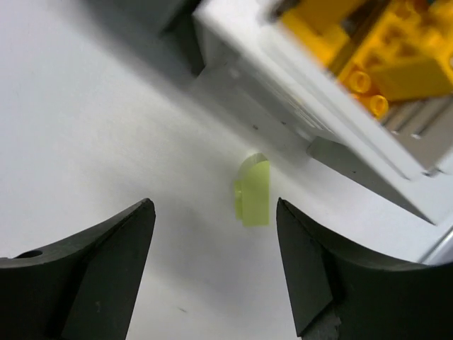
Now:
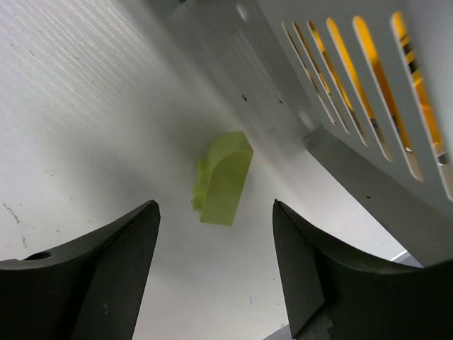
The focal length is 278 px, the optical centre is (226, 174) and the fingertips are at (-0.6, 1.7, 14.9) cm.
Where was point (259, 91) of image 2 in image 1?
[263, 120]
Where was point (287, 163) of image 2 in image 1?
[300, 171]
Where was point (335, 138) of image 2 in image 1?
[327, 141]
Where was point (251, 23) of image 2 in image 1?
[242, 77]
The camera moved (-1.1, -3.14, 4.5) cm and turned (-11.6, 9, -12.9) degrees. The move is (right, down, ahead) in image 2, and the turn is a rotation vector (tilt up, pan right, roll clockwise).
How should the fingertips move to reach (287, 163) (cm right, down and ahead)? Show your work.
In image 1: (300, 171)
Lens distortion: small
Corrected for the turn = (300, 171) rotated by (11.6, -9, 12.9) degrees = (261, 127)
Disparity in y = 127 − 163 = -36 px
Pixels from centre = 127 − 174 = -47 px
Depth = (focal length × move down − pixels from centre × move ahead) / disparity = (278 × (-3.14) − (-47) × 4.5) / (-36) = (-872.92 − (-211.5)) / (-36) = -661.42 / (-36) = 18.4 cm
Right of the camera = (x − centre x) × depth / focal length = (287 − 226) × 18.4 / 278 = 4.0 cm
Down from the camera = (y − centre y) × depth / focal length = (163 − 174) × 18.4 / 278 = -0.7 cm
From the fingertips = (right, down, depth) − fingertips = (4.0, -0.7, 18.4) − (-0.6, 1.7, 14.9) = (4.6, -2.4, 3.5) cm
Between the fingers? no
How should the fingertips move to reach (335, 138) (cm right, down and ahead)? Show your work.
In image 1: (327, 141)
Lens distortion: small
Corrected for the turn = (327, 141) rotated by (11.6, -9, 12.9) degrees = (294, 104)
Disparity in x = 294 − 335 = -41 px
Pixels from centre = 294 − 226 = 68 px
Depth = (focal length × move right − pixels from centre × move ahead) / disparity = (278 × (-1.1) − 68 × 4.5) / (-41) = (-305.8 − 306) / (-41) = -611.8 / (-41) = 14.9 cm
Right of the camera = (x − centre x) × depth / focal length = (335 − 226) × 14.9 / 278 = 5.8 cm
Down from the camera = (y − centre y) × depth / focal length = (138 − 174) × 14.9 / 278 = -1.9 cm
From the fingertips = (right, down, depth) − fingertips = (5.8, -1.9, 14.9) − (-0.6, 1.7, 14.9) = (6.4, -3.6, 0.0) cm
Between the fingers? no
